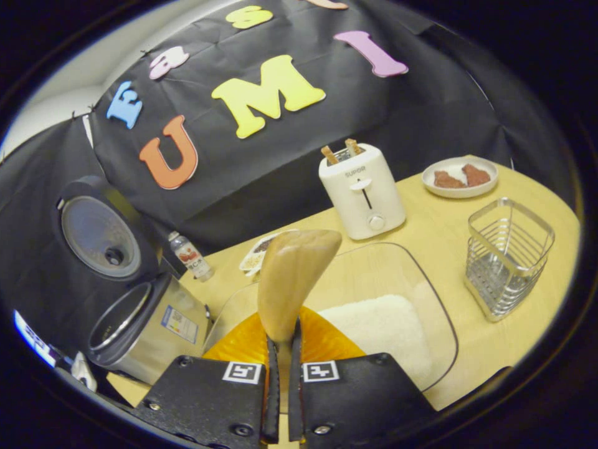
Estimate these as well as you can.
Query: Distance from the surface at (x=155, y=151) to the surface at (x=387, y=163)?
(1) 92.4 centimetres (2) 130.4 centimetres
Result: 1
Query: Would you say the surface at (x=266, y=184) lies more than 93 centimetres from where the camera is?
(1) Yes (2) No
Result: 2
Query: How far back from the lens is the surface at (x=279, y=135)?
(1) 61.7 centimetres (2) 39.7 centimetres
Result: 1
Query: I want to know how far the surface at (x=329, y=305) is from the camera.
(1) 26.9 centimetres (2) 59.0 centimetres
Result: 1
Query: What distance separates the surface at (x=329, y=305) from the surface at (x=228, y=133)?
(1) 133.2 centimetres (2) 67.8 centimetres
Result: 2
